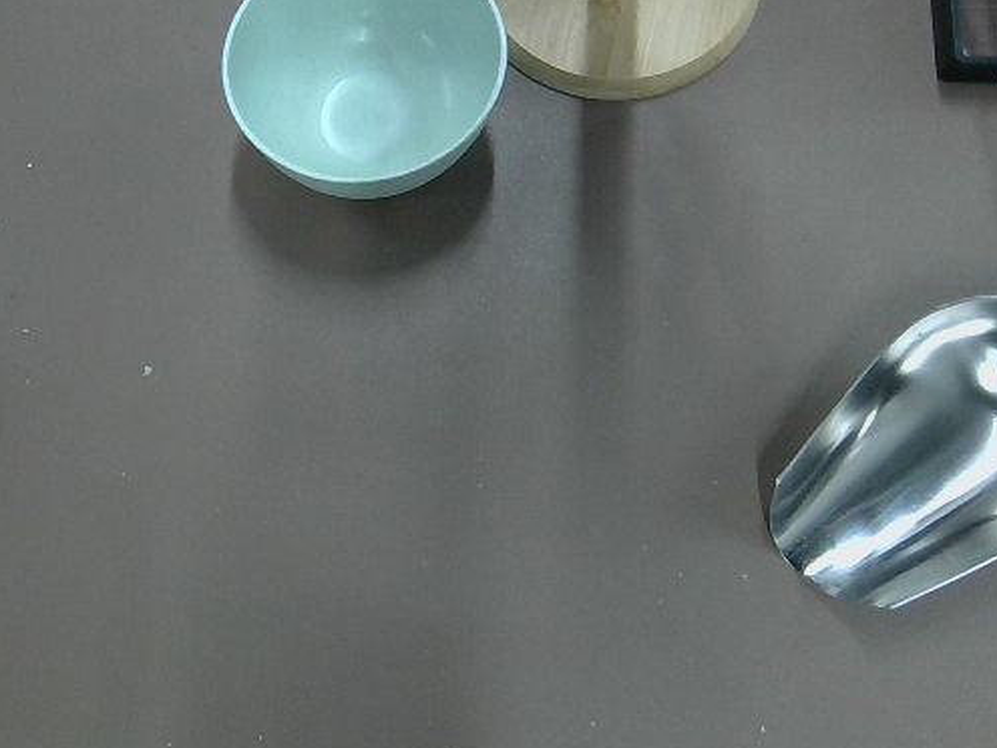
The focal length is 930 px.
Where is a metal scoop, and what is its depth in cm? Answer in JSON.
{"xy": [889, 507], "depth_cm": 39.1}
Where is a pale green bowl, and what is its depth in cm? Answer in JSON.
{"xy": [366, 49], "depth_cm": 48.4}
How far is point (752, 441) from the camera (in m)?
0.43
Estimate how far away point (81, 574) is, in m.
0.44
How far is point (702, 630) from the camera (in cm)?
40.6
